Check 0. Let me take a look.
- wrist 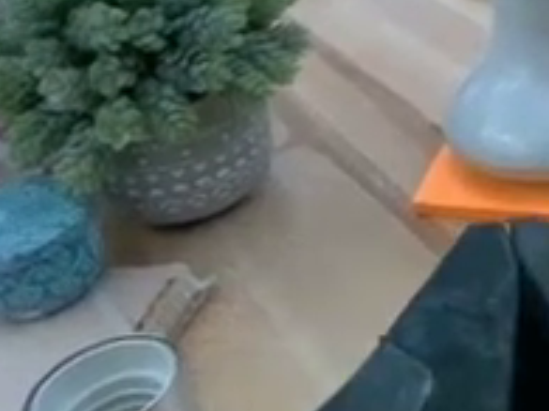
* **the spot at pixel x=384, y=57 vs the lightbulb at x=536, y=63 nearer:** the lightbulb at x=536, y=63
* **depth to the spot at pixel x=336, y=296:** 38.0 centimeters
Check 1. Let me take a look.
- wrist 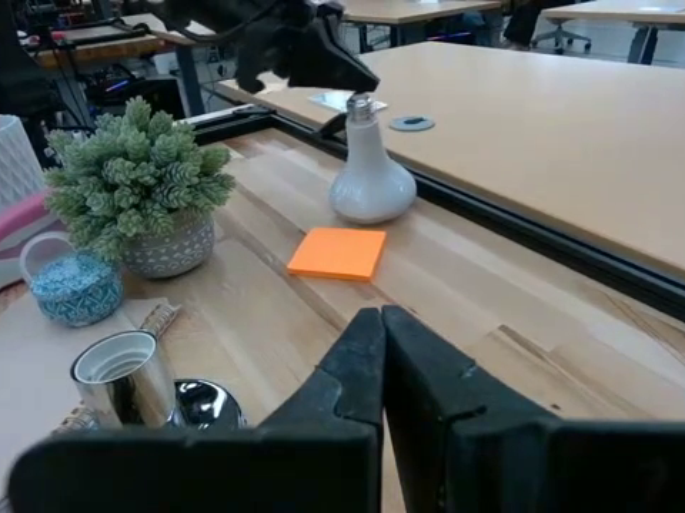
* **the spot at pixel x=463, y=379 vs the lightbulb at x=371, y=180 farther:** the lightbulb at x=371, y=180
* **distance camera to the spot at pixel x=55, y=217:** 43.1 centimeters
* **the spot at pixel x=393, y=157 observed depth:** 65.6 centimeters
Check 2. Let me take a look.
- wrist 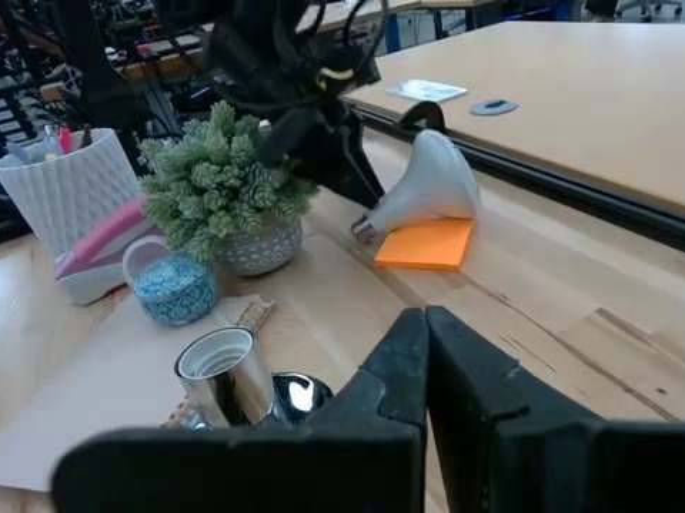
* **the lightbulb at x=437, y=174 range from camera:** 40.1 centimeters
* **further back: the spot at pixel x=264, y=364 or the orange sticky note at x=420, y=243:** the orange sticky note at x=420, y=243
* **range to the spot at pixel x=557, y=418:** 5.6 centimeters
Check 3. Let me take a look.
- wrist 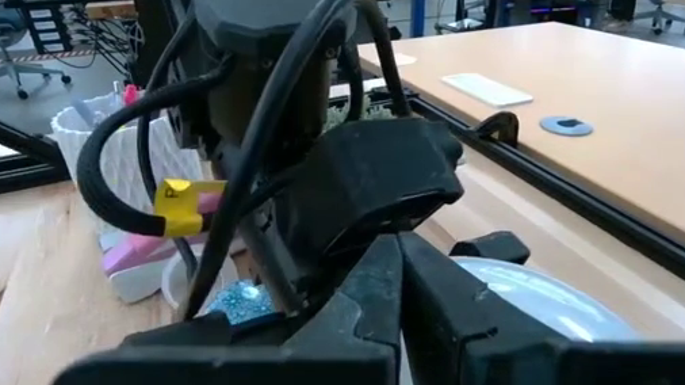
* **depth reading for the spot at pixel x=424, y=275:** 8.1 centimeters
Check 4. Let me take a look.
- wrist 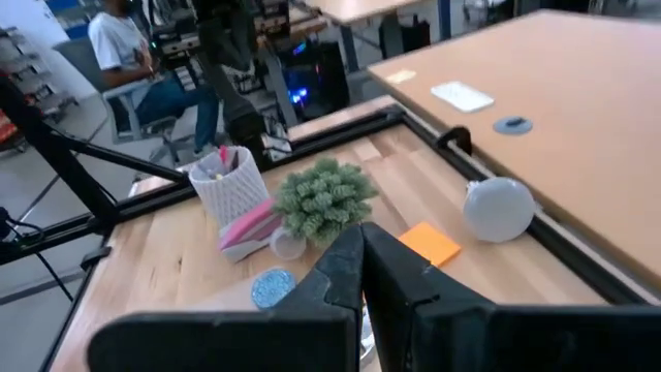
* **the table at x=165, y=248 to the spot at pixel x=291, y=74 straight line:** 204.3 centimeters
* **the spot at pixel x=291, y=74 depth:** 247.3 centimeters
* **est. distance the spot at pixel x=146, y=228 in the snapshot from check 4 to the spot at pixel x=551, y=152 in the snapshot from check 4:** 81.6 centimeters
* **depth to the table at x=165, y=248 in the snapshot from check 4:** 64.8 centimeters
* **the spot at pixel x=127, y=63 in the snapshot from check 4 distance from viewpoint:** 211.7 centimeters
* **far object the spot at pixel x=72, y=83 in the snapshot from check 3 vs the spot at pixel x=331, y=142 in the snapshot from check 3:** the spot at pixel x=72, y=83 in the snapshot from check 3
